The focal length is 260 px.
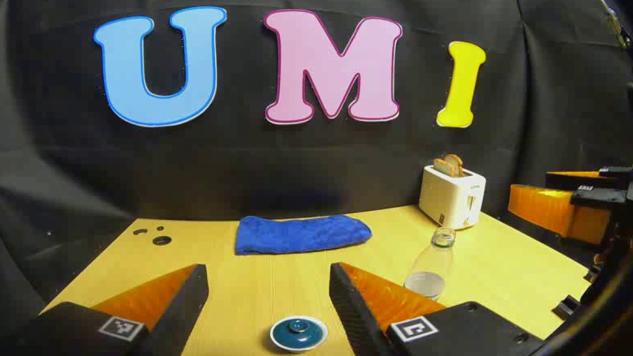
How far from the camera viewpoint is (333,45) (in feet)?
1.76

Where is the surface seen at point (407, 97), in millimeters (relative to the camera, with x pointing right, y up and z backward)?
(261, 240, -657)

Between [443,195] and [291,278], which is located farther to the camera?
[443,195]

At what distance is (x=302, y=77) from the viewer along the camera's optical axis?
0.56 m

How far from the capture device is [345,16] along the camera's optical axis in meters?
0.52

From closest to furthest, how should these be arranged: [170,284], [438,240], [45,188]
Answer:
1. [170,284]
2. [438,240]
3. [45,188]

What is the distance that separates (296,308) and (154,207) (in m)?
0.52

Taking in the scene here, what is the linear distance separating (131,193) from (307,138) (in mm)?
524

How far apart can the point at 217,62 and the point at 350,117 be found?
0.36 m

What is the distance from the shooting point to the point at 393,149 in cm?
72.0

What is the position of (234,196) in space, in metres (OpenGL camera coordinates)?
(-0.219, -0.060, -0.678)

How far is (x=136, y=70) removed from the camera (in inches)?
17.01

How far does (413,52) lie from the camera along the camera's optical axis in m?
0.60

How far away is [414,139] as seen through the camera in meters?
0.72

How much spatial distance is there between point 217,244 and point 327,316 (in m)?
0.36

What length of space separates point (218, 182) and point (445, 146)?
700 millimetres

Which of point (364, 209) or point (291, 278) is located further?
point (364, 209)

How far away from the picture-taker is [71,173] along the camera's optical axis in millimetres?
497

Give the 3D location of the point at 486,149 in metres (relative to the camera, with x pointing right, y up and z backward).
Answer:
(0.650, 0.098, -0.825)

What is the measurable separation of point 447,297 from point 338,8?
0.75 m

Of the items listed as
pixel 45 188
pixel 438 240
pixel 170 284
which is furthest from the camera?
pixel 45 188

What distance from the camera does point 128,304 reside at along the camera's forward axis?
0.08 metres
